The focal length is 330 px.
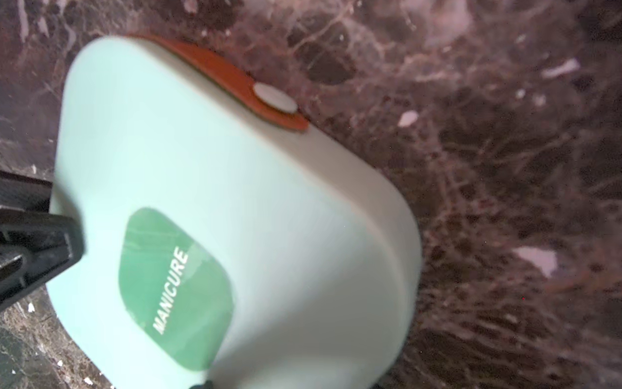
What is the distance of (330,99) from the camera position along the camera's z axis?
89 mm

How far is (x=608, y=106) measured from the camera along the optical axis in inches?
2.72

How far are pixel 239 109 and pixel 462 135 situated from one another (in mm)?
51

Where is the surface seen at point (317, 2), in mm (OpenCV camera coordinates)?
(1, -45, 85)

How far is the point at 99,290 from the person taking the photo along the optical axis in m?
0.10

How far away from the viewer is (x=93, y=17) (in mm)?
114

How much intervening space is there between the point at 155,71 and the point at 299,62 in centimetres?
3.7

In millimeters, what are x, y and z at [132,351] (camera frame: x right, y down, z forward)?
(-59, 48, 104)

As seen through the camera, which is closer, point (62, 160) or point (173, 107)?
point (173, 107)

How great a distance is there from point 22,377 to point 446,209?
0.29 m

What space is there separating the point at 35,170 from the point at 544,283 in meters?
0.20

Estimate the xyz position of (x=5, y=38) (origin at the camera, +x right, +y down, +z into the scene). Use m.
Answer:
(-0.134, -0.064, 0.137)

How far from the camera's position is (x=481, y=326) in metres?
0.09

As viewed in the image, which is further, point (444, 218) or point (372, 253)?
point (444, 218)

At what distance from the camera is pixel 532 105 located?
0.07 m

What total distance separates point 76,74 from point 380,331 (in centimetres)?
9.4

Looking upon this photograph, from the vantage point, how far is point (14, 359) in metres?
0.21

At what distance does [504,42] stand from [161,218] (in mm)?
86

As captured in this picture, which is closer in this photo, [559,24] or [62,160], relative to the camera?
[559,24]

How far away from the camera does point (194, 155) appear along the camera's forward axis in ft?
0.25

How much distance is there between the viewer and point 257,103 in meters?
0.08
